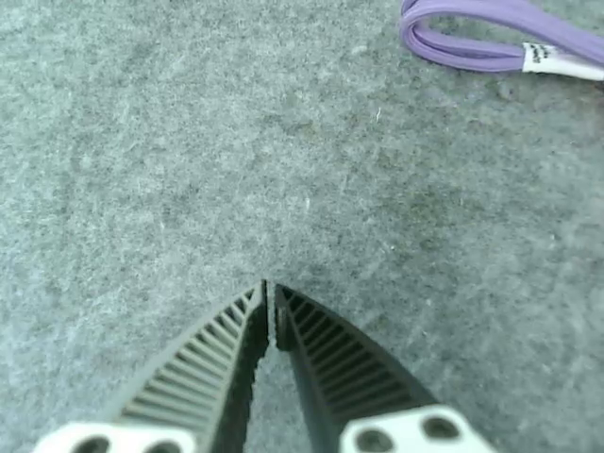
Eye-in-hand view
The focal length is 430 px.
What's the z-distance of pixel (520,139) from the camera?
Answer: Approximately 15.4 cm.
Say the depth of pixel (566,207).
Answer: Approximately 15.2 cm.
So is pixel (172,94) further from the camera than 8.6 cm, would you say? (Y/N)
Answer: Y.
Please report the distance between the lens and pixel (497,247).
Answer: Approximately 15.0 cm.
